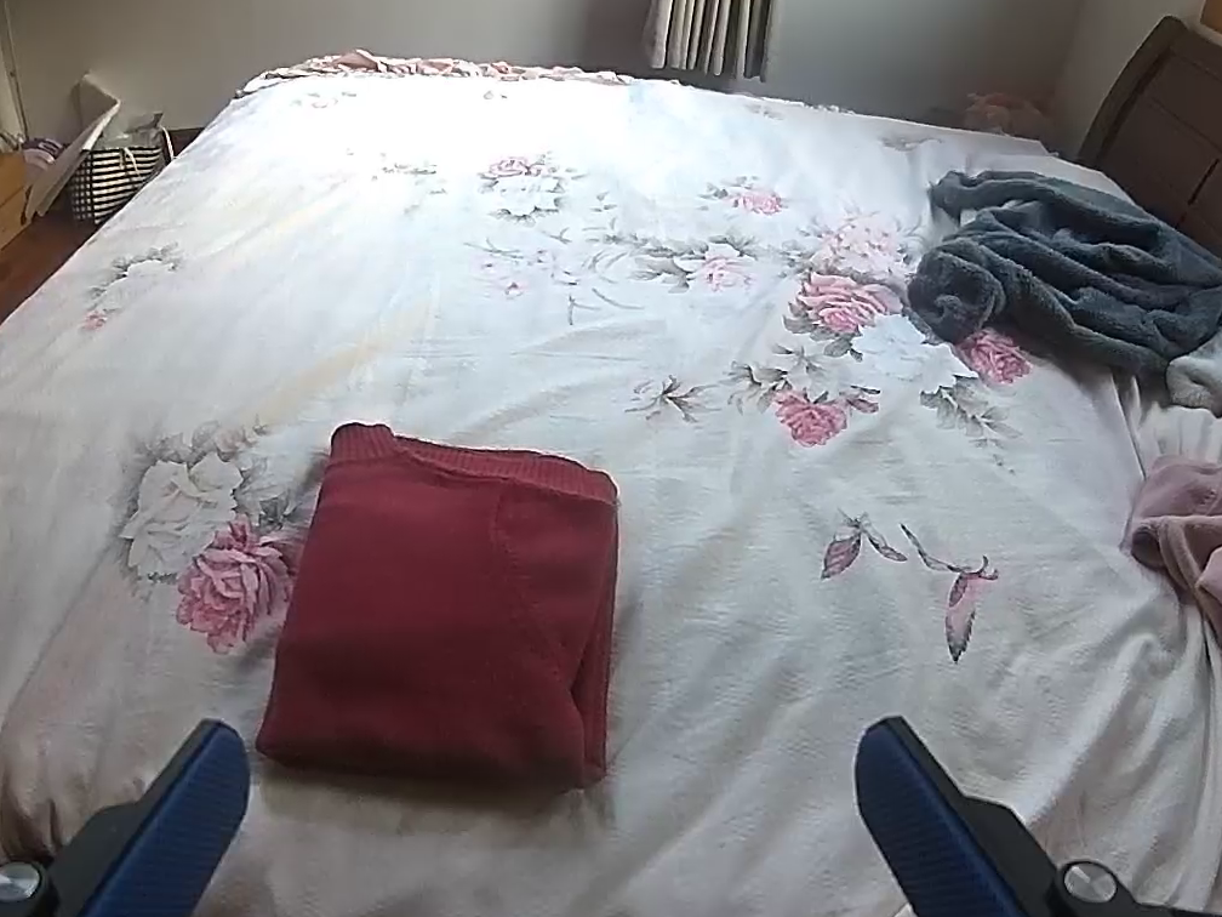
the dark red garment at [449, 621] breadth:
24 cm
the dark red garment at [449, 621]/the floral bedspread farther from lens:
the floral bedspread
depth at the dark grey fleece garment at [1097, 282]:
81 cm
